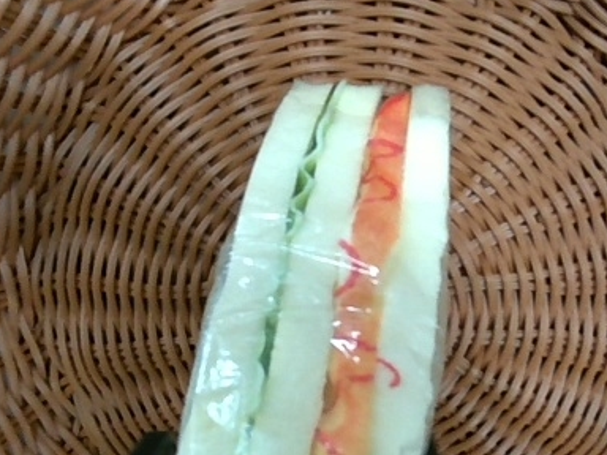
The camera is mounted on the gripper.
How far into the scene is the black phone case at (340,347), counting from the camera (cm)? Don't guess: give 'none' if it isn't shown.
none
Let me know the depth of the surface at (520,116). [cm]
Around 19.4 cm.
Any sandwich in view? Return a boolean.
true
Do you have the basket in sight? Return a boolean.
true
